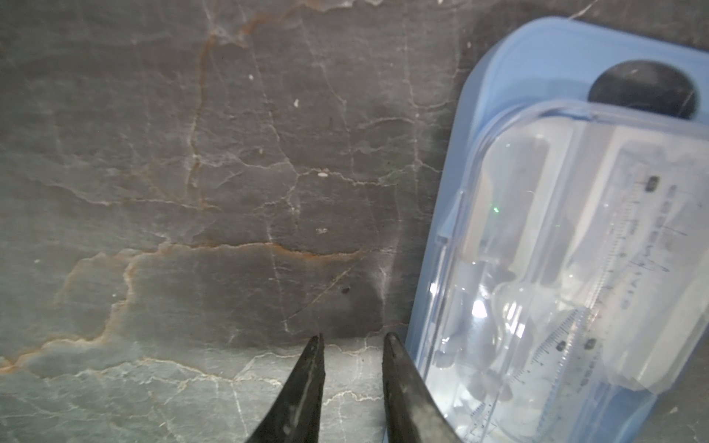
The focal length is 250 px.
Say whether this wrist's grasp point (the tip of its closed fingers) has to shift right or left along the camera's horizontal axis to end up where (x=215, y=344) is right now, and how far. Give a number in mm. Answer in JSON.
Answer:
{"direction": "left", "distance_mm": 55}

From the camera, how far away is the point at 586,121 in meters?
0.076

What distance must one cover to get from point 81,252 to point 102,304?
19mm

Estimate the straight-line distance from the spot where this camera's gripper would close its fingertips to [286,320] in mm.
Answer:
29

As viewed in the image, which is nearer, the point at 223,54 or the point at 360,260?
the point at 223,54

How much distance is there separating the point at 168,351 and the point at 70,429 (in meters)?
0.056

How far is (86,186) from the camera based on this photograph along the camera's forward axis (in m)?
0.079

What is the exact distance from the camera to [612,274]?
9.3cm

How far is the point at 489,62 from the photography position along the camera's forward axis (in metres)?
0.075

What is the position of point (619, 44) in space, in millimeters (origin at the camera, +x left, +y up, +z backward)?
(-86, 51, -80)

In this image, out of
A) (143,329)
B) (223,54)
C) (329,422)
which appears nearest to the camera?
(223,54)

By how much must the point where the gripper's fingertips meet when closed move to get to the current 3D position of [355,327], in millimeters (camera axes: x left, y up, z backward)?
(-1, 7, -6)

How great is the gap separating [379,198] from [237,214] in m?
0.049

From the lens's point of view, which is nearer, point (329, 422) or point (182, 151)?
point (182, 151)

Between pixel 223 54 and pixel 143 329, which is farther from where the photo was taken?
pixel 143 329

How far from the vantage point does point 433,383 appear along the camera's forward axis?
103 mm

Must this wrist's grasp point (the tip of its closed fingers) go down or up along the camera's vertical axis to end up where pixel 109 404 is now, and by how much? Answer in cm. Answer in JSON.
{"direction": "down", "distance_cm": 2.3}

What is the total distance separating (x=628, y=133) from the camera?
75 mm

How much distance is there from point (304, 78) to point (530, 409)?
0.155m

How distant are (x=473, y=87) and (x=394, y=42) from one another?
28mm

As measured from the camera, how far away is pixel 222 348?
0.325 ft

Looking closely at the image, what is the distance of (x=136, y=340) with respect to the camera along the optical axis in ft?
0.310

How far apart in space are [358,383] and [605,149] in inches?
4.79

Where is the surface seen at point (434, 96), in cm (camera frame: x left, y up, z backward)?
(-2.6, 3.6, -8.1)

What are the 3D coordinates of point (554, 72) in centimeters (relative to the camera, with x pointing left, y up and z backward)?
(-6.4, 4.2, -7.9)

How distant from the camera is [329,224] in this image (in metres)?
0.089

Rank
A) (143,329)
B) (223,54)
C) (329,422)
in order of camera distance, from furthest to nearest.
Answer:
(329,422) → (143,329) → (223,54)
